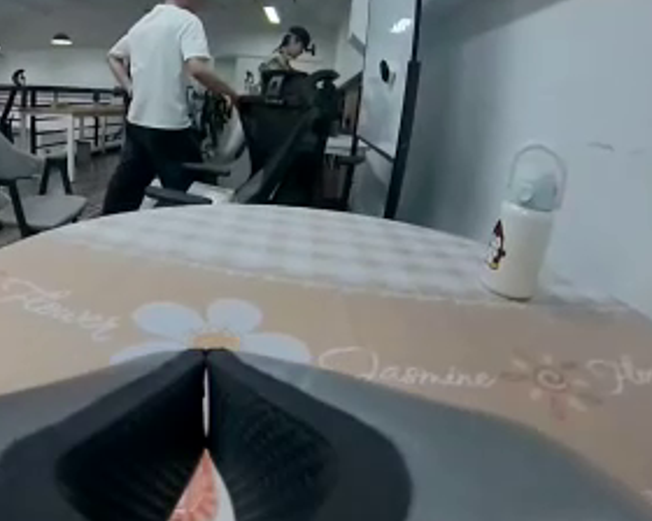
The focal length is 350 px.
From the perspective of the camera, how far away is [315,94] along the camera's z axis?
3.941 ft

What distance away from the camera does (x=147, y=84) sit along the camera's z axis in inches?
57.24

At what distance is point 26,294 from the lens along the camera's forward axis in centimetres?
30.1

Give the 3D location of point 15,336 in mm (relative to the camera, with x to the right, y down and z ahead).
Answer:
(-278, 90, 247)

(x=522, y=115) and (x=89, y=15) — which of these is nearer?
(x=522, y=115)

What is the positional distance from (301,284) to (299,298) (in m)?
0.040

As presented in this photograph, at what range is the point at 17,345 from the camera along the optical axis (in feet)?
0.789

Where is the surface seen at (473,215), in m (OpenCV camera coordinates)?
(0.551, -0.150, 1.337)

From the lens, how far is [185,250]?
0.509 metres

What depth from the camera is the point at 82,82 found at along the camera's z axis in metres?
4.169

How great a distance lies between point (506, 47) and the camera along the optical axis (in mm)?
1048

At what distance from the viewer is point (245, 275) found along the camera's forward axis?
1.573 ft

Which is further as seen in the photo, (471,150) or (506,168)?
(471,150)

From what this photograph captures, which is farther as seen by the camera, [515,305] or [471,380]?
[515,305]

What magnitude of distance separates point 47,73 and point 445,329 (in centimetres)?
662.3

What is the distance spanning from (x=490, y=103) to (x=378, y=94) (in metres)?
0.547

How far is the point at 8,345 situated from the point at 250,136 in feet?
5.579

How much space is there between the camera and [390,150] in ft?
4.202

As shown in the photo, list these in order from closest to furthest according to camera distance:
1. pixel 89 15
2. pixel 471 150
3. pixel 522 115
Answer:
pixel 522 115 → pixel 471 150 → pixel 89 15

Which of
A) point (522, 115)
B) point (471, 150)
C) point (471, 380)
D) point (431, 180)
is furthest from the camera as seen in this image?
point (431, 180)

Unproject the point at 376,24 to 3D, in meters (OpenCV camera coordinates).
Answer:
(0.353, -1.249, 1.702)

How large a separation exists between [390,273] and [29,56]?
6828 mm

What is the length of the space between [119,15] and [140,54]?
3.990 metres
